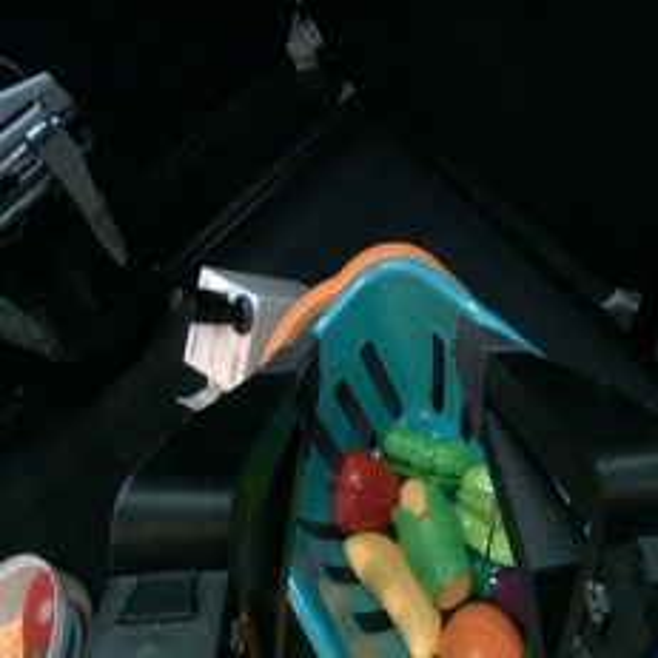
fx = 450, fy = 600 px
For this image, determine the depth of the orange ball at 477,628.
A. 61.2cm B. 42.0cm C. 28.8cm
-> C. 28.8cm
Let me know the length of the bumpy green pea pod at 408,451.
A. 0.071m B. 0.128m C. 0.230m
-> A. 0.071m
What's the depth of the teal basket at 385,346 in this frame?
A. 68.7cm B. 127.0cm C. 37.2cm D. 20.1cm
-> C. 37.2cm
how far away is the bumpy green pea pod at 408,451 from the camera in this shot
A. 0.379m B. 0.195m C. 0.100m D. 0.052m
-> A. 0.379m
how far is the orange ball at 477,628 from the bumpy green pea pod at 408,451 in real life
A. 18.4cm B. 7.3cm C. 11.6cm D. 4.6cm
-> C. 11.6cm
